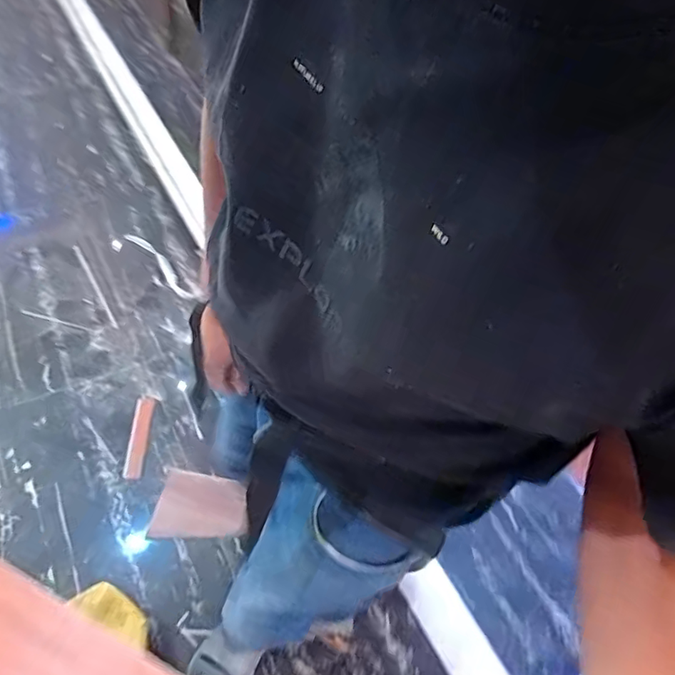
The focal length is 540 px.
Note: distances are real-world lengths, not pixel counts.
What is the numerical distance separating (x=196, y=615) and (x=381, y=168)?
1263 millimetres

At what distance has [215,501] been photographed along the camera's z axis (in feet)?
4.597

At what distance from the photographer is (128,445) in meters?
1.476

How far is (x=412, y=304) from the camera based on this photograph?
24.8cm

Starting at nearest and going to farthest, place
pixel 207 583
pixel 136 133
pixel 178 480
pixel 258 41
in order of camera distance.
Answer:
pixel 258 41 → pixel 207 583 → pixel 178 480 → pixel 136 133

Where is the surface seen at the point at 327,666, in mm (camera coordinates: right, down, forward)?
(-22, 736, 1209)

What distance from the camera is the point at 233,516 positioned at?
1.380 meters

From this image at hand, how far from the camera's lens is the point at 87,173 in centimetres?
223.9

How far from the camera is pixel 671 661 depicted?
335 millimetres

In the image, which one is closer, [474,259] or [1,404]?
[474,259]

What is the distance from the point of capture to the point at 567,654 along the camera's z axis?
1.287m

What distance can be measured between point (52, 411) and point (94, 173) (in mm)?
1184

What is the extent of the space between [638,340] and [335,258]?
0.144 meters

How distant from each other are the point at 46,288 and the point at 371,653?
1.447 meters

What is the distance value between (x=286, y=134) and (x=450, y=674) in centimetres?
135.6

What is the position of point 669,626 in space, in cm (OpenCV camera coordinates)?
(21.2, 18.4, 34.4)

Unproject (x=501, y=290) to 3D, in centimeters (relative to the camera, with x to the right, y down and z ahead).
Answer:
(6.6, -1.9, 21.6)

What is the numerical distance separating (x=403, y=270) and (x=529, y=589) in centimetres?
142.7

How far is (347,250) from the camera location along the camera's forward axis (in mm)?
268

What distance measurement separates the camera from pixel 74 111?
249.8cm

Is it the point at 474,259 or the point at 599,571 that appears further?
the point at 599,571

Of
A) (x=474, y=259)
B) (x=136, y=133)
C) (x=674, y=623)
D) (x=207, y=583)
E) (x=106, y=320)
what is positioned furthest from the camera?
(x=136, y=133)

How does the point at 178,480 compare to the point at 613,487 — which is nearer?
the point at 613,487
